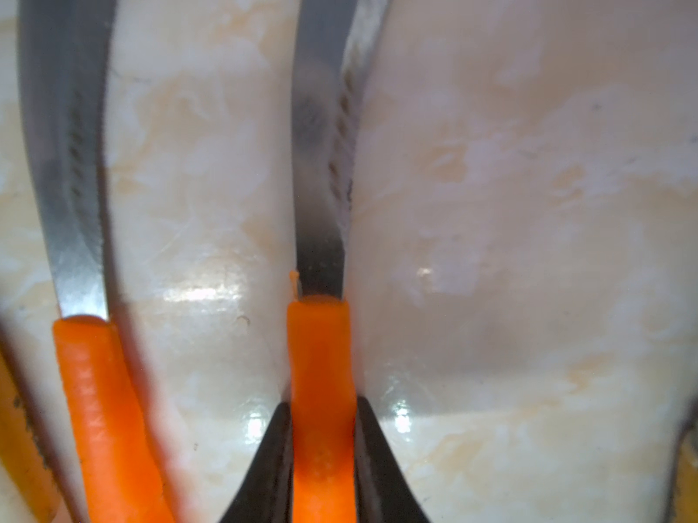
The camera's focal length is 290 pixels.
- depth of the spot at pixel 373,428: 8.2 cm
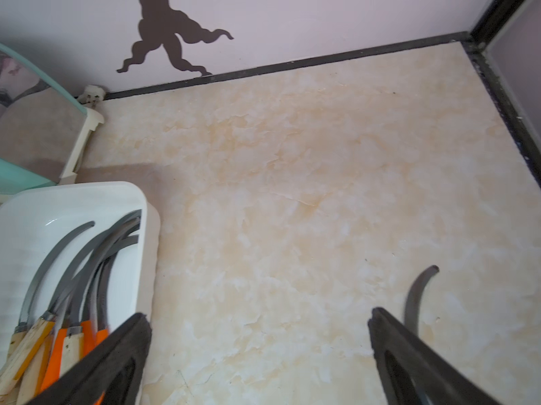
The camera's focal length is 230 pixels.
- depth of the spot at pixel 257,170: 39.9 cm
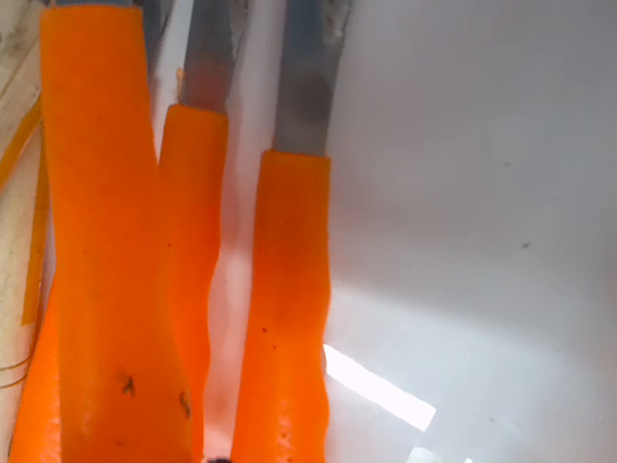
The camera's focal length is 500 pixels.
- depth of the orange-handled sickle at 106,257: 7.5 cm
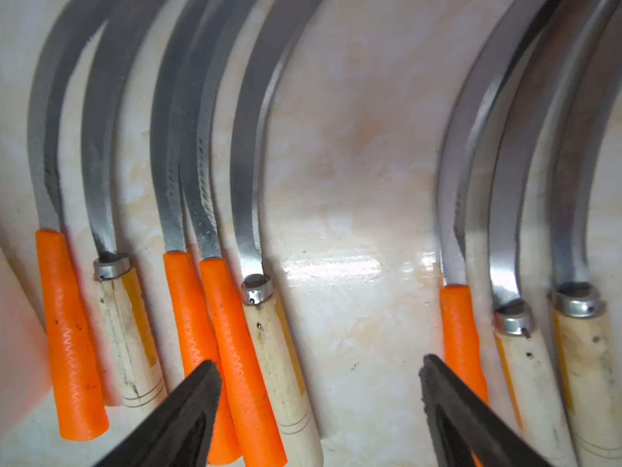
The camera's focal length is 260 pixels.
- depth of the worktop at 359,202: 13.7 cm
